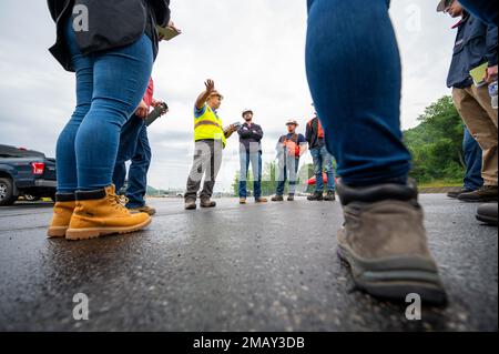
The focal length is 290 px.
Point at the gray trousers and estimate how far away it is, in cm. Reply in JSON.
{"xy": [204, 169], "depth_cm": 336.1}
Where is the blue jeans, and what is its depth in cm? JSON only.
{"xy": [100, 111], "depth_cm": 123.3}
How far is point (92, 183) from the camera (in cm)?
122.3
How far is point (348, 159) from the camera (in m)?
0.74
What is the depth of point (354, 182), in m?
0.74
